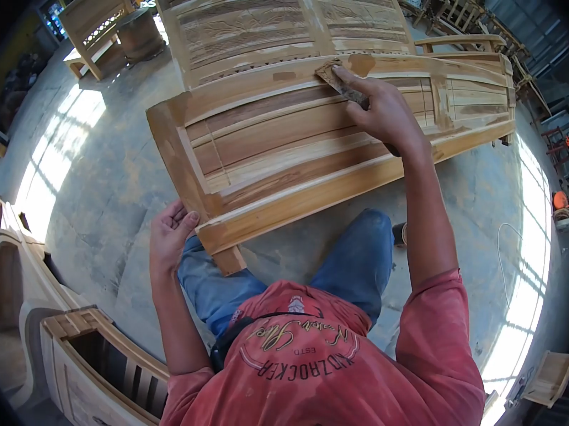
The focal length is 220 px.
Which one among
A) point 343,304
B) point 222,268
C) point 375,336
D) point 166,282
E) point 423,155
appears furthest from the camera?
point 375,336

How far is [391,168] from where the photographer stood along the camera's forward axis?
1.234 ft

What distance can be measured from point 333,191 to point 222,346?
0.396 metres

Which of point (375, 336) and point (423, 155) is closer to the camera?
point (423, 155)

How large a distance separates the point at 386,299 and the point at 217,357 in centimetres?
71.9

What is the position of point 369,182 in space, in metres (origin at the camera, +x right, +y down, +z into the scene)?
(0.156, -0.057, 0.380)

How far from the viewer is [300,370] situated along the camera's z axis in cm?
23.3

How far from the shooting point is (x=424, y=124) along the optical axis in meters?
0.387

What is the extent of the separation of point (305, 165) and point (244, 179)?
99 mm

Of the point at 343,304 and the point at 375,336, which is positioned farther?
the point at 375,336

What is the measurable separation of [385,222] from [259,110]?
44.0 centimetres

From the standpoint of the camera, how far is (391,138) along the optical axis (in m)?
0.242

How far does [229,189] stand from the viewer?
1.080 ft

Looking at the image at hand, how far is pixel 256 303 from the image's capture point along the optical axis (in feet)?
1.652

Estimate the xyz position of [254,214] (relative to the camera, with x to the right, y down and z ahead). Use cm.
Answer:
(-4.8, 0.2, 34.6)

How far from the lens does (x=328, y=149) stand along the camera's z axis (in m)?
0.347

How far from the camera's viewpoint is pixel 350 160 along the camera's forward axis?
1.230 ft

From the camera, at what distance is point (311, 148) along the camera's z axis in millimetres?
342

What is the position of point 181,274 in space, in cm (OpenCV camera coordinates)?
(-28.3, 16.4, 53.4)

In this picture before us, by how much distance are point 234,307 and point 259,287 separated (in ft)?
0.317

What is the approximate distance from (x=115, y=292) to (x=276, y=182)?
1009 mm

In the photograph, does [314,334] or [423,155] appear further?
[314,334]

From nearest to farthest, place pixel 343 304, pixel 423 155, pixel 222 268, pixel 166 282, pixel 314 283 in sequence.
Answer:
pixel 423 155 → pixel 166 282 → pixel 222 268 → pixel 343 304 → pixel 314 283
